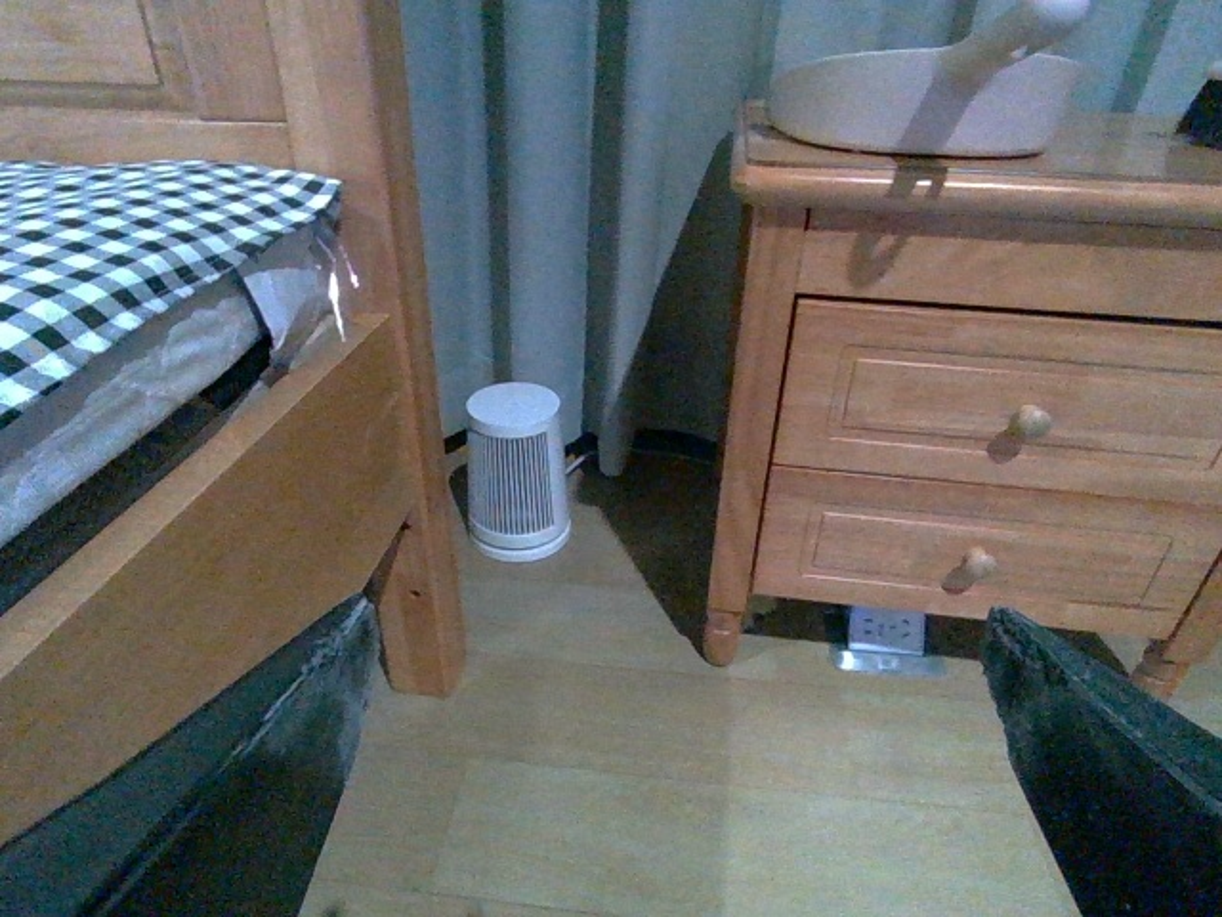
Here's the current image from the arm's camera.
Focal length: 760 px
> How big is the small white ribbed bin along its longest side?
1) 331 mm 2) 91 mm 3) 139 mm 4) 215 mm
4)
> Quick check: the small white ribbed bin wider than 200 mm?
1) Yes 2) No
2)
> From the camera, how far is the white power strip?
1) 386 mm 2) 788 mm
2)
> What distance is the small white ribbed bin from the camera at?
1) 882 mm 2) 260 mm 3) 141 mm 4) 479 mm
1)
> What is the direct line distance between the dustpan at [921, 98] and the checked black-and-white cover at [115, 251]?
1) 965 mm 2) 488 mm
2)
